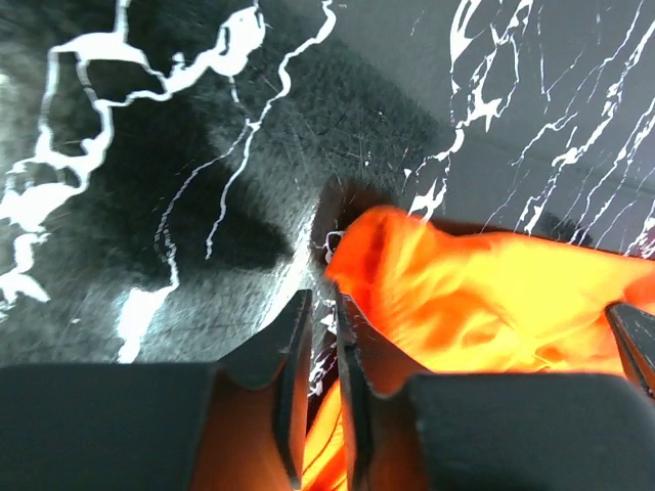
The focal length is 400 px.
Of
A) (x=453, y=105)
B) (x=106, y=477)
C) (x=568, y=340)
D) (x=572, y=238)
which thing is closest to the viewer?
(x=106, y=477)

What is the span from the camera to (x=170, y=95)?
11.3cm

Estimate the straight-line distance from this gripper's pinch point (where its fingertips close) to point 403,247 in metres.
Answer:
0.04

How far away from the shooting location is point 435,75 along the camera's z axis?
15.4 cm

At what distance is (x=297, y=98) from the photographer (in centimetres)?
13.1

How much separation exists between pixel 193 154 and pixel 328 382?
0.13m

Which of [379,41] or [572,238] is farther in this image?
[572,238]

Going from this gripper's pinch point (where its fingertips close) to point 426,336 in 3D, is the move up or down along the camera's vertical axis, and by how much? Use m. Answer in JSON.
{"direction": "down", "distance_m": 0.020}

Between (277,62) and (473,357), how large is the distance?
6.71 inches

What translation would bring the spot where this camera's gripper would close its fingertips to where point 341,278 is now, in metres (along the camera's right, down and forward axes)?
(0.007, -0.007, 0.014)

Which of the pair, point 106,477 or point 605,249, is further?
point 605,249

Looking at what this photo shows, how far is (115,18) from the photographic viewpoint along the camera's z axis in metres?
0.10

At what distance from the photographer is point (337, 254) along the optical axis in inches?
6.45

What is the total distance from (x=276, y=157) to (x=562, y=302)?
245mm

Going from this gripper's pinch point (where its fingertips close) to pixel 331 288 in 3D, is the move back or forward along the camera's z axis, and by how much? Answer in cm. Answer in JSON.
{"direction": "forward", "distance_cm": 2.8}

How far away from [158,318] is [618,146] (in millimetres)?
274

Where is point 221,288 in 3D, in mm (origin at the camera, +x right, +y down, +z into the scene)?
(-40, 15, 149)

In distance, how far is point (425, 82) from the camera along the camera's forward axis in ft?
0.50

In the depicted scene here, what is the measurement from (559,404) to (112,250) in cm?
12.6

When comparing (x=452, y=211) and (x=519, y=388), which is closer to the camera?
(x=519, y=388)

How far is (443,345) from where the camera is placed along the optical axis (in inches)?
7.40

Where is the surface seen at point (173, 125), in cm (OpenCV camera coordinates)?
(-4.6, -3.6, 11.7)

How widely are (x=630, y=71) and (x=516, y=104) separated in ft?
0.29

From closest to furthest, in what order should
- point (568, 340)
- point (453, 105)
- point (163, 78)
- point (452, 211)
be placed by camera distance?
point (163, 78), point (453, 105), point (452, 211), point (568, 340)

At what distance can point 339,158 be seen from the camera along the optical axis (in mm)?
149

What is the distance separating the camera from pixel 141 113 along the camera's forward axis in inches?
4.38

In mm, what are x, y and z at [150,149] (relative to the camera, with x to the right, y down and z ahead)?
(-52, -29, 117)
